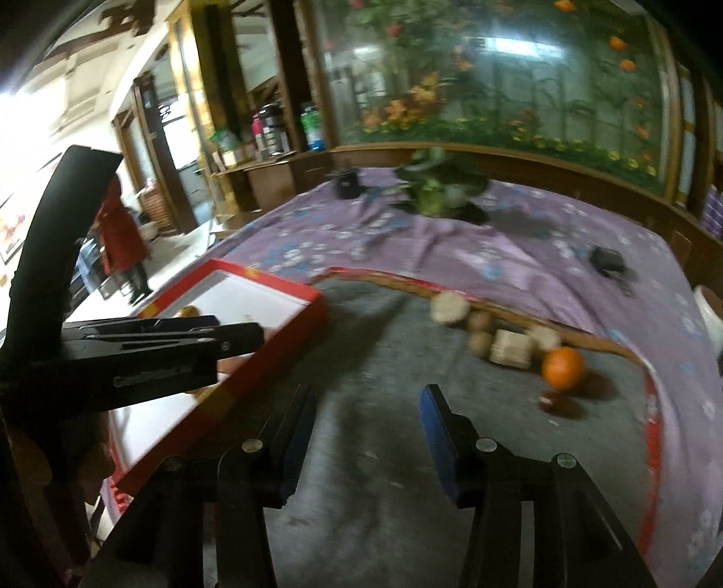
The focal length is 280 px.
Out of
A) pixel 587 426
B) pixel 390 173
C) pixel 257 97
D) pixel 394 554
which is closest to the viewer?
pixel 394 554

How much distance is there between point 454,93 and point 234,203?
1788 millimetres

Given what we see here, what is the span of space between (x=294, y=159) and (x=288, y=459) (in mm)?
1648

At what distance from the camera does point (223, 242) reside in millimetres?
476

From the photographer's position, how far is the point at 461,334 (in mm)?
238

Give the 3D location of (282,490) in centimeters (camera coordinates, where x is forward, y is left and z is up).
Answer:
(6.3, 2.2, -4.6)

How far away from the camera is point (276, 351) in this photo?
23.1 cm

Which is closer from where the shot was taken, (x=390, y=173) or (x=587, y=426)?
(x=587, y=426)

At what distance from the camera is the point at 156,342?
3.49 inches

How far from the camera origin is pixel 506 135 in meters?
0.925

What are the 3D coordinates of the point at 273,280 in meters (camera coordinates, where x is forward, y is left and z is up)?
(0.309, 0.105, 0.048)

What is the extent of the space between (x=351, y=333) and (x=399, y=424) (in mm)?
101

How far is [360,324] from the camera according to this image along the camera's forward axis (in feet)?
0.868

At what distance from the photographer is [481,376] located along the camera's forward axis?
0.675 ft

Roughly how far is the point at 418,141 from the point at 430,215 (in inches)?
40.88

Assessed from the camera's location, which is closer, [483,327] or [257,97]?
[483,327]

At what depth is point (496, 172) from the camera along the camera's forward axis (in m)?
1.028
